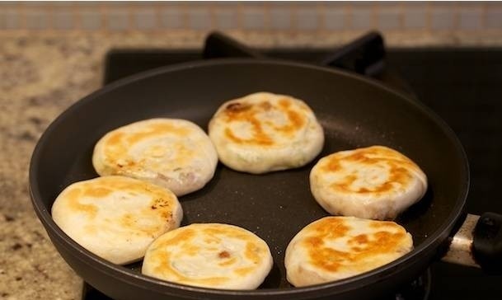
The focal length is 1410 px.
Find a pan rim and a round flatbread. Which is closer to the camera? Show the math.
Pan rim: at (246, 292), depth: about 84.8 cm
Round flatbread: at (116, 216), depth: about 95.8 cm
Comparison: 84.8 < 95.8
Closer: pan rim
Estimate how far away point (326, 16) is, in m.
1.305
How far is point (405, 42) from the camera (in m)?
1.308
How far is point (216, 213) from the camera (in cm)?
101.6
